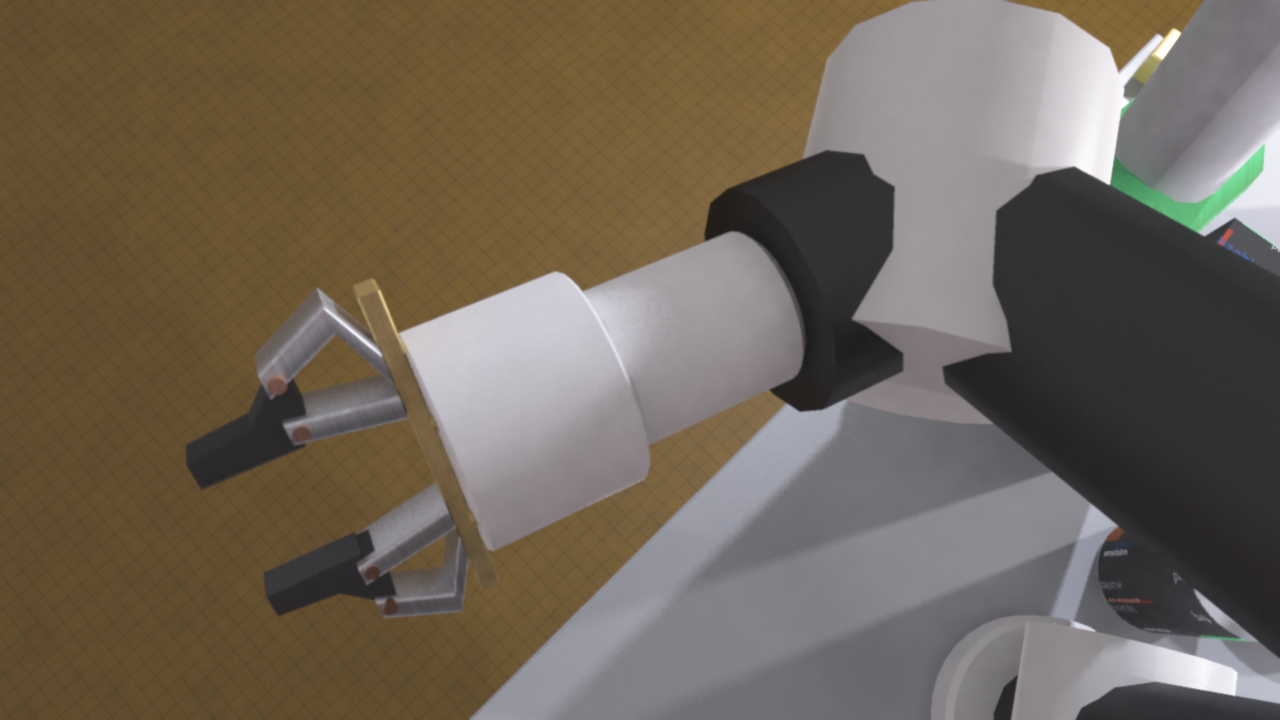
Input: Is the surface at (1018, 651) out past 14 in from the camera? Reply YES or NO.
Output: YES
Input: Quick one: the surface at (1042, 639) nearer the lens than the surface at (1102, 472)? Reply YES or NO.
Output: NO
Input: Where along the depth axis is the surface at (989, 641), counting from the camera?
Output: 21.5 in
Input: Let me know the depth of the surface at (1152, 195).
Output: 19.8 in
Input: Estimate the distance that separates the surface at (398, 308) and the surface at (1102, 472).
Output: 54.5 in
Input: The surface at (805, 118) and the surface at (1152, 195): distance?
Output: 45.0 in
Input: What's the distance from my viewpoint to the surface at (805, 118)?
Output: 62.8 in
